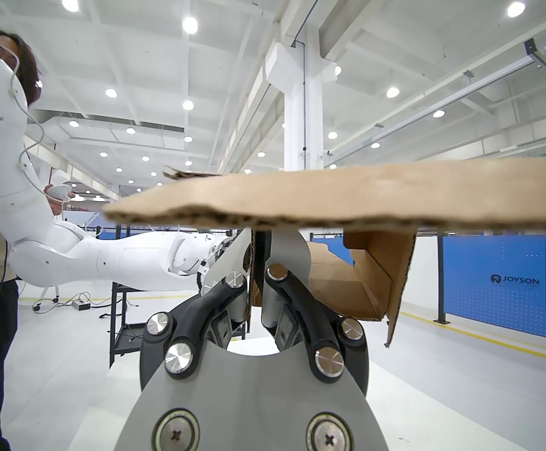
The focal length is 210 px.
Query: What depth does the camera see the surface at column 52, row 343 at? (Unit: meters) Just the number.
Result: 1.72
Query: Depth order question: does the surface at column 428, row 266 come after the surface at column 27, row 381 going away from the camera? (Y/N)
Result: Y
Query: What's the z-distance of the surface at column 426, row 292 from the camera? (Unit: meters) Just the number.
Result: 2.53
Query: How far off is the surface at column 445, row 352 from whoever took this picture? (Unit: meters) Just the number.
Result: 1.65
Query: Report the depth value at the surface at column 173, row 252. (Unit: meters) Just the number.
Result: 0.38
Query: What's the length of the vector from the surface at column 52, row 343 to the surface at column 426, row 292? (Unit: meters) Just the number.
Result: 4.09
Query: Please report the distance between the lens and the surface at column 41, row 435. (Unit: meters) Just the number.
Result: 0.86
